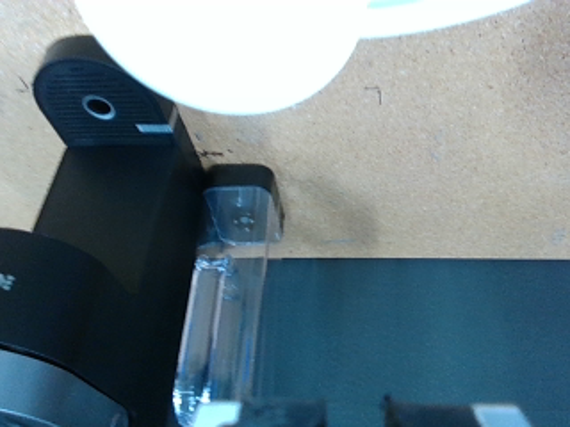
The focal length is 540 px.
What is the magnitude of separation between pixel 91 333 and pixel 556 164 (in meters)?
0.459

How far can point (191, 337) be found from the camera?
1.467 feet

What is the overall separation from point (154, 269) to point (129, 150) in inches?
5.31

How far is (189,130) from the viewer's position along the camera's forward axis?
1.851 feet

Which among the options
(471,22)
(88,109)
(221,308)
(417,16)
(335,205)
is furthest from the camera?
(335,205)

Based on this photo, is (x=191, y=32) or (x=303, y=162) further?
(x=303, y=162)

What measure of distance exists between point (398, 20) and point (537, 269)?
57.7 cm

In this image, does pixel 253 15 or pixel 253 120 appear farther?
pixel 253 120

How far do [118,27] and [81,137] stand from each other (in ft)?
1.436

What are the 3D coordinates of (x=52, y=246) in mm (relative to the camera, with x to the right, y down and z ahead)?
(-163, 23, 371)

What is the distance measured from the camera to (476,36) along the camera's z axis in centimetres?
43.7

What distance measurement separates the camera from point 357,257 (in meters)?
0.745

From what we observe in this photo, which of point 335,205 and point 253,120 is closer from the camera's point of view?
point 253,120

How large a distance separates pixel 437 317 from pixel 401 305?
0.046m

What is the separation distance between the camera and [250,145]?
573mm

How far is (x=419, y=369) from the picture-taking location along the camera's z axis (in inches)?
26.05

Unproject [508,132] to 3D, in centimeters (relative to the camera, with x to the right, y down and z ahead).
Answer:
(20.4, -7.6, 52.1)

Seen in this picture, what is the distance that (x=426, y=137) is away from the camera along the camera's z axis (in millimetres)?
538

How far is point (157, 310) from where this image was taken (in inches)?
18.81

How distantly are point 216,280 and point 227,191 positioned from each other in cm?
13.7

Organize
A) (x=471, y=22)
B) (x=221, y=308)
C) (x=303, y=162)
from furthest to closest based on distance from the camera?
1. (x=303, y=162)
2. (x=221, y=308)
3. (x=471, y=22)

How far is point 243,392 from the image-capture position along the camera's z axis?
19.07 inches

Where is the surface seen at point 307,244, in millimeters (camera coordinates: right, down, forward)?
(17, 43, 734)
